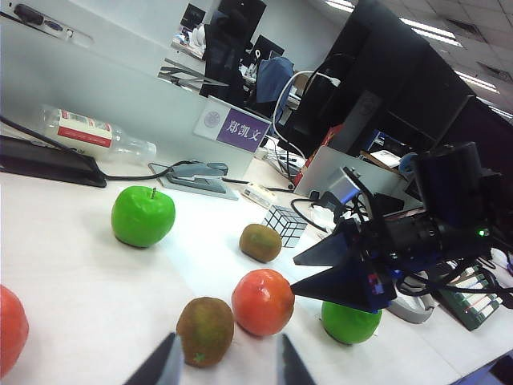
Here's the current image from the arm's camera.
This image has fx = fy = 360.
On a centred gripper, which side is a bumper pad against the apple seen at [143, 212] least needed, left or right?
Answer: right
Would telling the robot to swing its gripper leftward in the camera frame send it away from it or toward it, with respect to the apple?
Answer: toward it
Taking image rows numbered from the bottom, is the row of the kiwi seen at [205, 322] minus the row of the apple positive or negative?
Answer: negative
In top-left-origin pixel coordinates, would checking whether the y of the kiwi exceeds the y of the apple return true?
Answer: yes
